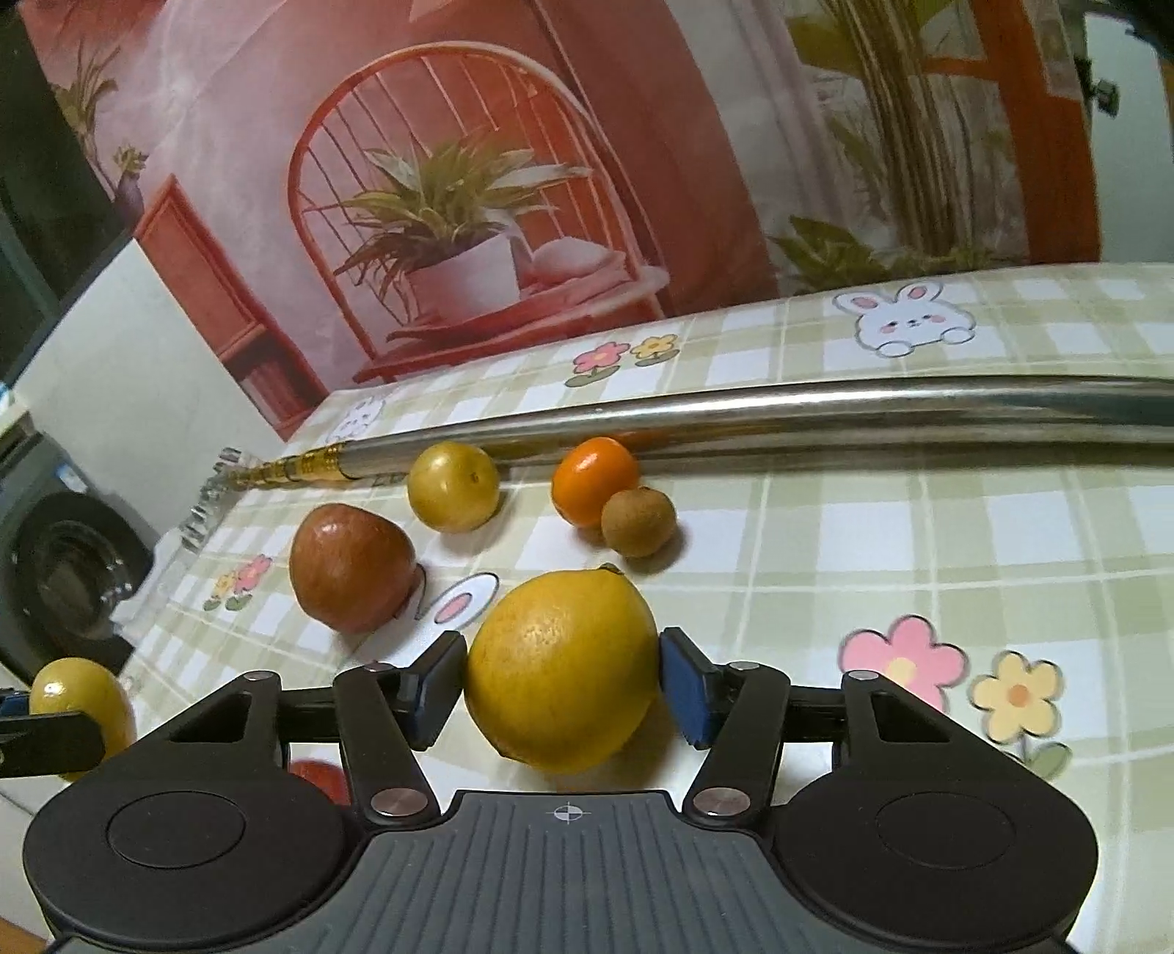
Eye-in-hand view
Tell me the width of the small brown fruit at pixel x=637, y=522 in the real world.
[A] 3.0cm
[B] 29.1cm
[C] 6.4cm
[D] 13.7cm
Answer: [A]
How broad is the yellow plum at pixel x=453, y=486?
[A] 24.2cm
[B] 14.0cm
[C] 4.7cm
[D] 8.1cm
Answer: [C]
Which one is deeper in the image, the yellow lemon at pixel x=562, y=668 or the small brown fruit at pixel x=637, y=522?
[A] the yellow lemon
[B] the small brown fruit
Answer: [B]
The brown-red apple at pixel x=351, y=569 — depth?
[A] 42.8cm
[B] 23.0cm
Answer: [B]
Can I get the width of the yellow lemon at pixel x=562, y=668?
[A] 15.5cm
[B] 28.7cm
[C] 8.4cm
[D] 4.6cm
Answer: [D]
